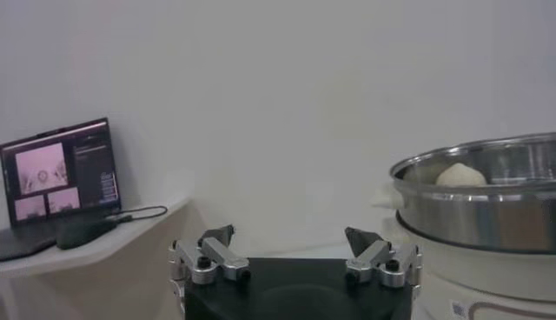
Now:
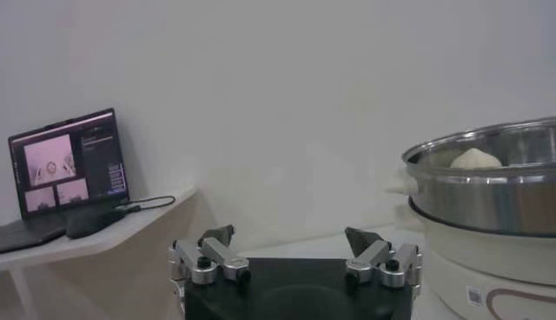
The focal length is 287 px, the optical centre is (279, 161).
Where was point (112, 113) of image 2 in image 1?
[106, 122]
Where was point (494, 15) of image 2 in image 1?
[479, 34]
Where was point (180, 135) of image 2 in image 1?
[173, 145]
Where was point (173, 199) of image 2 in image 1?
[165, 209]
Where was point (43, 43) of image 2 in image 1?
[38, 52]
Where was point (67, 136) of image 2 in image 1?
[59, 144]
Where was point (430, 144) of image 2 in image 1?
[416, 159]
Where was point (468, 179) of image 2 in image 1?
[451, 196]
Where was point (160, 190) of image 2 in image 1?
[152, 199]
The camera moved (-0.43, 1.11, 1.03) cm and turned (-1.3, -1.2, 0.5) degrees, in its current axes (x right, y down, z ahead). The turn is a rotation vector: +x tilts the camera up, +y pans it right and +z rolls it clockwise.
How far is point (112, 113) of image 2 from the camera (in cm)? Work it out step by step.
In image 1: (106, 122)
Lens distortion: small
Corrected for the turn = (106, 122) rotated by (1.3, 1.2, -0.5) degrees = (113, 117)
Parallax in y = 117 - 113 = 4 px, too small to triangulate
Estimated depth ~ 77.5 cm
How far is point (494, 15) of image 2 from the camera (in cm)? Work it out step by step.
In image 1: (479, 34)
Lens distortion: small
Corrected for the turn = (479, 34) rotated by (1.3, 1.2, -0.5) degrees = (489, 22)
Parallax in y = 22 - 15 = 7 px, too small to triangulate
Estimated depth ~ 62.0 cm
